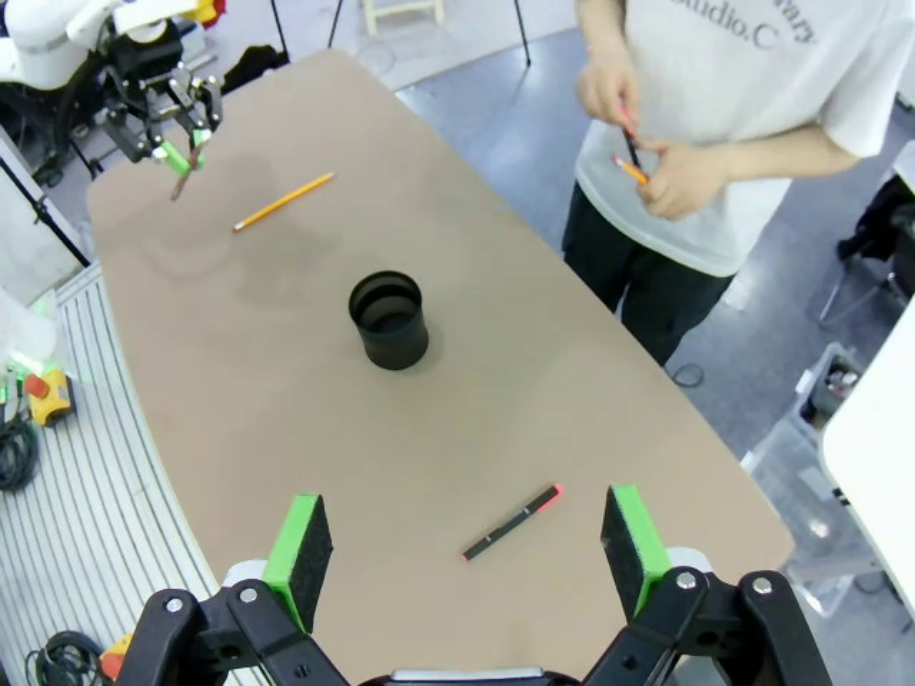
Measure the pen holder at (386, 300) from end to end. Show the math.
Real size ≈ 12.0 cm
Edges: (380, 271), (396, 369)
Size in pixels = √((396 - 380)² + (369 - 271)²) = 99 px
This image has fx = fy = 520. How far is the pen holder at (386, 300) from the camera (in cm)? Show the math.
Distance = focal length × real size / size in pixels = 520 × 12.0 / 99 = 63.0 cm
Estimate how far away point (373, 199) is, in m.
0.753
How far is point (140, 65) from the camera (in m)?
0.370
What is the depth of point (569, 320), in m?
0.659
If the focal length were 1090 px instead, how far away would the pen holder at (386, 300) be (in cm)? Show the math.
Distance = focal length × real size / size in pixels = 1090 × 12.0 / 99 = 132.1 cm
